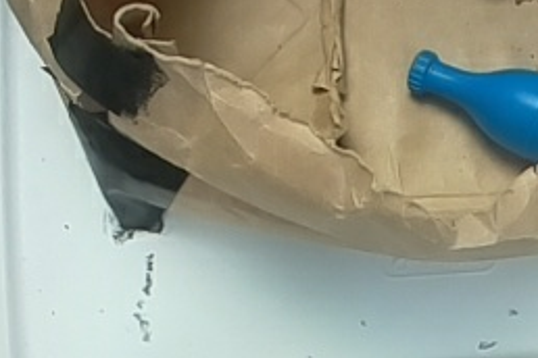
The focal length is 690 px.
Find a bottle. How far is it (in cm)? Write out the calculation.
Pixel: (532, 113)
Endpoints: (499, 144), (523, 71)
Apparent size = sqrt((523 - 499)^2 + (144 - 71)^2) = 77 px
Real size ≈ 2.9 cm
Depth = focal length * real size / apparent size = 690 * 2.9 / 77 = 26.0 cm
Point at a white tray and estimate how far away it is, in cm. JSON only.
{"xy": [213, 331], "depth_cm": 28.5}
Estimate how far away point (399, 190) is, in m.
0.286
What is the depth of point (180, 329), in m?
0.286
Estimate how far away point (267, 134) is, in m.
0.162
